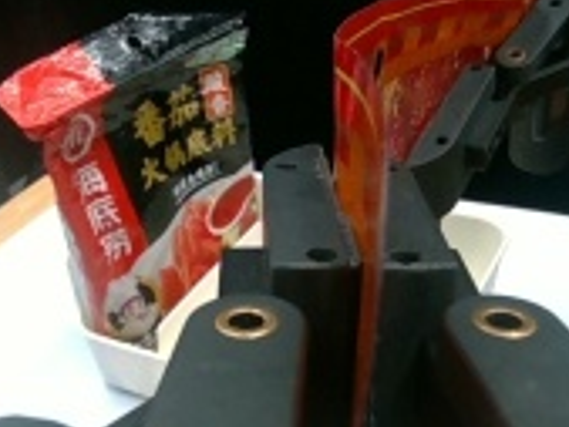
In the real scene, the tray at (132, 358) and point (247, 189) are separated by 0.138 m, point to point.
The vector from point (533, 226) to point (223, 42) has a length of 0.310 m.
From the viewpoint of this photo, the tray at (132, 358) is 0.411 m away.
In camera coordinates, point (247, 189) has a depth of 0.486 m.
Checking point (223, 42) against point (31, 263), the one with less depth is point (223, 42).
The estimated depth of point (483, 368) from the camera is 0.068 m.
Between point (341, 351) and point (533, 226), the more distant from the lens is point (533, 226).
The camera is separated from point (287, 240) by 0.093 m.
